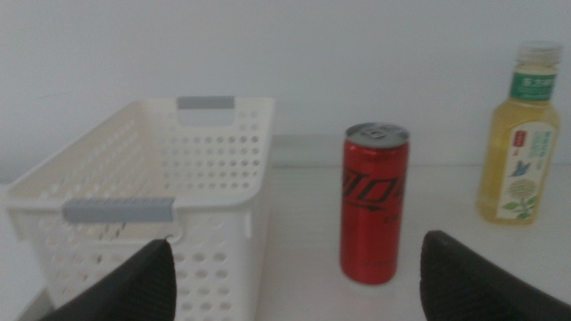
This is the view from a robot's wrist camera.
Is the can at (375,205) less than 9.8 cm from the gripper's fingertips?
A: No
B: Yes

A

